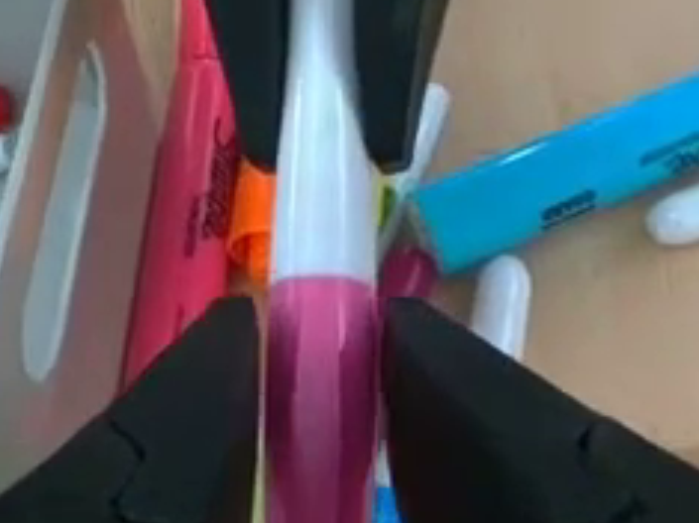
Between the surface at column 1, row 346 and the surface at column 646, row 233, the one that lies farther from the camera is the surface at column 646, row 233.
The scene depth at the surface at column 263, row 230 is 19.4 centimeters.
The z-distance from the camera to the surface at column 492, row 438 is 7.6 centimeters.
The surface at column 230, row 399 appears at a camera distance of 7.9 centimeters.
Depth-wise, of the surface at column 408, row 364 and the surface at column 209, row 280, the nearer is the surface at column 408, row 364.
The segment joining the surface at column 646, row 233 and the surface at column 263, row 230 has a length of 7.8 centimeters.
